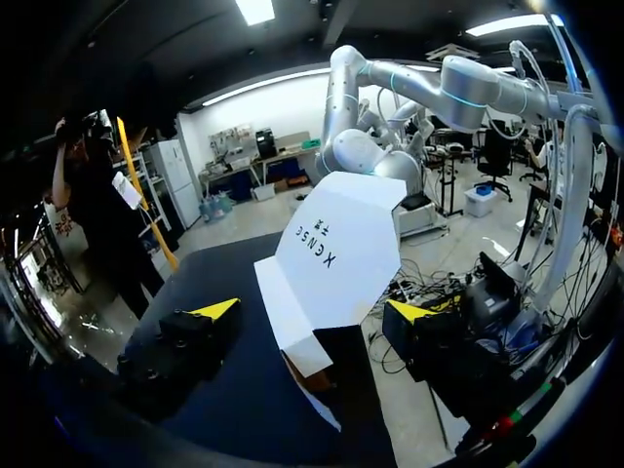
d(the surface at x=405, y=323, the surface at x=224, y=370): 0.39 metres
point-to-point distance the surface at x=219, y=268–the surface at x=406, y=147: 1.84 metres
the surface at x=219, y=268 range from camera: 0.66 metres
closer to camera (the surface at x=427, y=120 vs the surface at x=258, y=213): The surface at x=427, y=120
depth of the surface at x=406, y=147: 1.71 metres
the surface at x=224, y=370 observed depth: 0.31 metres
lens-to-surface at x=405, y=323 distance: 0.09 metres
